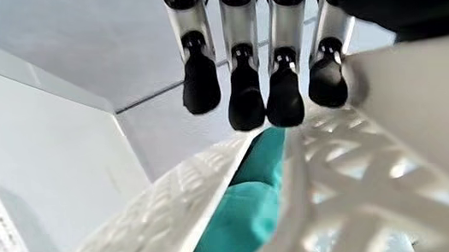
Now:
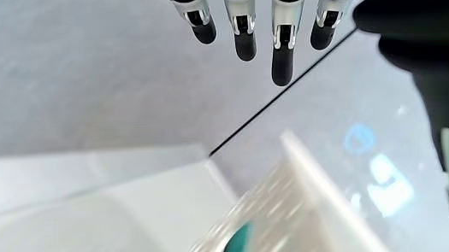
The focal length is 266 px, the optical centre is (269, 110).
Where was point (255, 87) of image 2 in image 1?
[170, 64]
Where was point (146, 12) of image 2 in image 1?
out of view
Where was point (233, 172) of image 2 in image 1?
[135, 129]
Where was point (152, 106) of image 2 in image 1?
[67, 56]
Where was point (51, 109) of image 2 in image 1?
out of view
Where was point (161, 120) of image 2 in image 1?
[73, 70]
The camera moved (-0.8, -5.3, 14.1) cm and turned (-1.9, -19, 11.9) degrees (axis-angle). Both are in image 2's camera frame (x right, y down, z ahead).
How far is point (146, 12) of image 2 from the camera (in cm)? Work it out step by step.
Match in image 1: out of view, so can't triangulate
Estimated depth ≈ 51.1 cm
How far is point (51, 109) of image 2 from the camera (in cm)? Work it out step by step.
Match in image 1: out of view, so can't triangulate
Estimated depth ≈ 49.7 cm
